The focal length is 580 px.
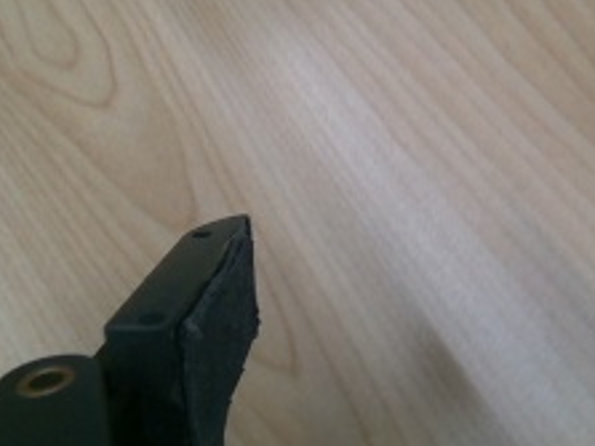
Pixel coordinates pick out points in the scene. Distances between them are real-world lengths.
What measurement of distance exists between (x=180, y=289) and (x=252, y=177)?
7.0 cm

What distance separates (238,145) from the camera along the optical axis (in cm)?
14.5

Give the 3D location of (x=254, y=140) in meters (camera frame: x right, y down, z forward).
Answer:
(-0.010, -0.020, 0.146)

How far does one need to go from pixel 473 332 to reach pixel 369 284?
0.090 ft

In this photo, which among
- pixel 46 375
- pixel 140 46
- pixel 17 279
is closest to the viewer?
pixel 46 375

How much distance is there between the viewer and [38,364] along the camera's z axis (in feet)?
0.231

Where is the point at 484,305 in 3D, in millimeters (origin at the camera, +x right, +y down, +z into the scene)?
(45, 20, 136)

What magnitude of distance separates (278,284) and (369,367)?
2.8cm

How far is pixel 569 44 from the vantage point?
0.165 m

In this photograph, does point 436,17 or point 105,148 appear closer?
point 105,148

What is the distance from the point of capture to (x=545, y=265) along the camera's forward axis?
0.141 m

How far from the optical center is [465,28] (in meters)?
0.164

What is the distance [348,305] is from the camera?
134mm

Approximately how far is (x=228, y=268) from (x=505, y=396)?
0.081 m

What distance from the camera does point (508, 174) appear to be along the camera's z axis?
14.9 cm

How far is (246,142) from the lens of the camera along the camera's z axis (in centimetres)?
14.5

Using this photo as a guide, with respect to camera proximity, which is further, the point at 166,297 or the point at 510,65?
the point at 510,65

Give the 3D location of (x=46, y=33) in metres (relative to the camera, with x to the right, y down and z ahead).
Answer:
(-0.060, -0.046, 0.151)

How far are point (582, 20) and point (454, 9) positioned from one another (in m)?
0.043

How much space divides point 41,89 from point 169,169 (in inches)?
1.41

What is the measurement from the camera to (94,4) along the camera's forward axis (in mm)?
155

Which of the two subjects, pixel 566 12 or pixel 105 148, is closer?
pixel 105 148

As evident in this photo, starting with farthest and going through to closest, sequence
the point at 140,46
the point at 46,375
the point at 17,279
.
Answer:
the point at 140,46 > the point at 17,279 > the point at 46,375
